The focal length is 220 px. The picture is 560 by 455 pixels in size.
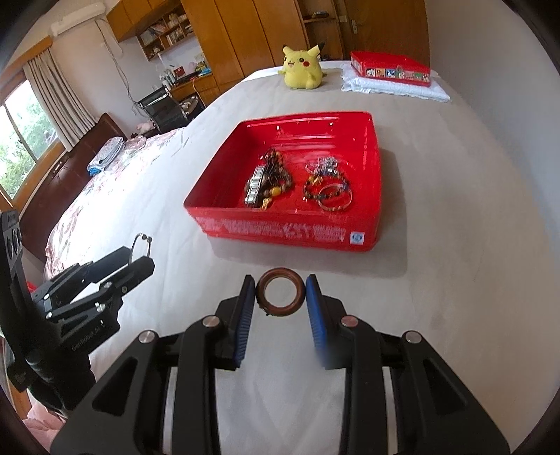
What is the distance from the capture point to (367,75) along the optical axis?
500 mm

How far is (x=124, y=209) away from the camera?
0.464m

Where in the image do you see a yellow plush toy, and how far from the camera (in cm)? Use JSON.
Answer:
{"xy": [303, 68], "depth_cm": 52.0}

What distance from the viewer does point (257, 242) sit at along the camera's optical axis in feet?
0.955

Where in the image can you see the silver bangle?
(141,242)

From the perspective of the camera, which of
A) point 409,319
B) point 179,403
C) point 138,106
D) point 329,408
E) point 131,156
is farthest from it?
point 138,106

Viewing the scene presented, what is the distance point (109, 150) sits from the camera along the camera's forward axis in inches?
61.36

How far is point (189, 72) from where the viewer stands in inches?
92.32

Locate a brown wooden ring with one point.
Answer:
[280,280]

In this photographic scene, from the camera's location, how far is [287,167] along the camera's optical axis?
0.368m

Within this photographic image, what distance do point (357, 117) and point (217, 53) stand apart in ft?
7.435

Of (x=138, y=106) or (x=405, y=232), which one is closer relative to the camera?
(x=405, y=232)

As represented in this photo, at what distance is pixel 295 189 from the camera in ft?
1.090

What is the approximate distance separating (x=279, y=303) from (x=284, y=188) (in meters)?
0.173

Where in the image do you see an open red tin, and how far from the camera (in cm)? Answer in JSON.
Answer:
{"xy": [280, 231], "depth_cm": 25.3}

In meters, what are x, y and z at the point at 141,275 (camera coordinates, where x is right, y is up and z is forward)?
(-0.115, -0.038, 0.148)

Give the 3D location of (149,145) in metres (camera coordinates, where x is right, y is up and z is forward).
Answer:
(-1.253, 0.809, 1.658)

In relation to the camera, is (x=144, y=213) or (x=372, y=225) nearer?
(x=372, y=225)

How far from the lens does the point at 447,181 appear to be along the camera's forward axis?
0.867 feet

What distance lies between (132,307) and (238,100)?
0.729 m

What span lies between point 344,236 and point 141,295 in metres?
0.317

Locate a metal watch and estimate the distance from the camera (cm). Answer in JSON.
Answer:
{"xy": [255, 189], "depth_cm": 33.0}
